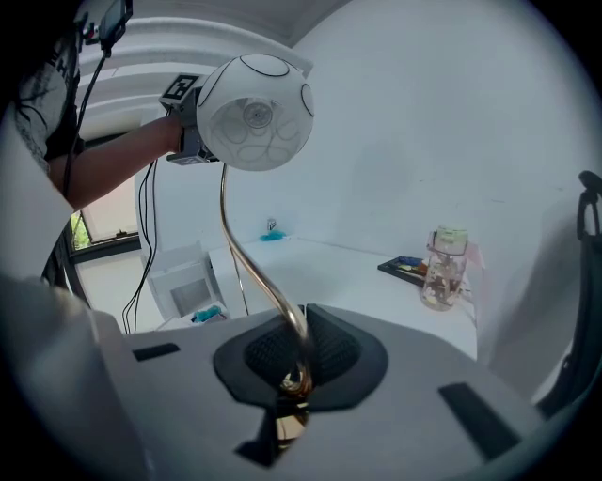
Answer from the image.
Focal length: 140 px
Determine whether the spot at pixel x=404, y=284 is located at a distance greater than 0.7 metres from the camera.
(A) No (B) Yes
A
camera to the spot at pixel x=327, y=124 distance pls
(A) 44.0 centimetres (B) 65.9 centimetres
B
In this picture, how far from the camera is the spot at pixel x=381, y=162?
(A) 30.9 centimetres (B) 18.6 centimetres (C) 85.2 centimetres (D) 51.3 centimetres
D
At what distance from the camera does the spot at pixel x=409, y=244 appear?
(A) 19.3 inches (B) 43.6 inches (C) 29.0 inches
A
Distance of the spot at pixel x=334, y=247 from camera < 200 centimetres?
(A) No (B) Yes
B
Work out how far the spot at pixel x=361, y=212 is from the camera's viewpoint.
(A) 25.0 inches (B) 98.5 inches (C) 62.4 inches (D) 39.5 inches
A
